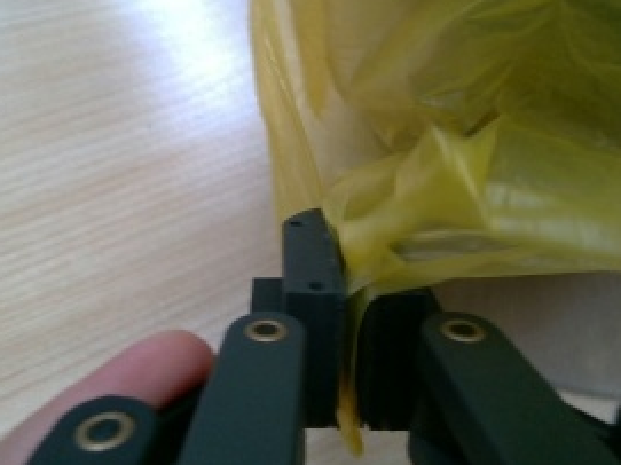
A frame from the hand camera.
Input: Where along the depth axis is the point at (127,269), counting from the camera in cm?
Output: 15.3
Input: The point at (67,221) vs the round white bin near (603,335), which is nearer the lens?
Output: round white bin near (603,335)
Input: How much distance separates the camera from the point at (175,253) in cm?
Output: 15.6
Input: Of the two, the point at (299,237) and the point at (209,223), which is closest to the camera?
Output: point at (299,237)
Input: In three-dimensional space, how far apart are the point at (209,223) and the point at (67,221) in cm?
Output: 4.9
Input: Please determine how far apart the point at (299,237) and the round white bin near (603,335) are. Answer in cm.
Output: 9.8
